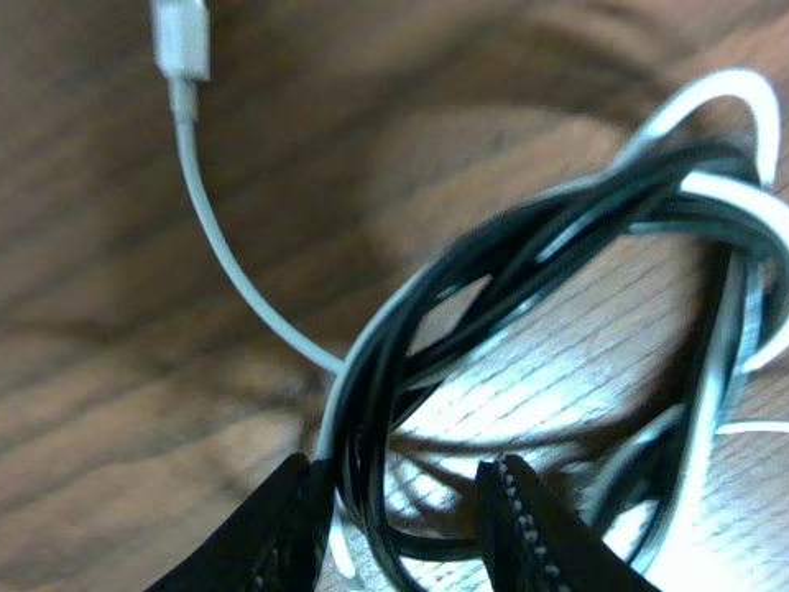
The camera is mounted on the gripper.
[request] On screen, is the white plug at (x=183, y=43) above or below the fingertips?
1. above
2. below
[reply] 1
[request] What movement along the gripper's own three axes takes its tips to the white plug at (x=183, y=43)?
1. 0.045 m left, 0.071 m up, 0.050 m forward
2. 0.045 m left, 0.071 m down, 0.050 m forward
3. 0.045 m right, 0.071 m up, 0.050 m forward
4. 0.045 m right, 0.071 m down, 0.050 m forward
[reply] 1
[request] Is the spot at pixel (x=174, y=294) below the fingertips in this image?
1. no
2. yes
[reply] 1
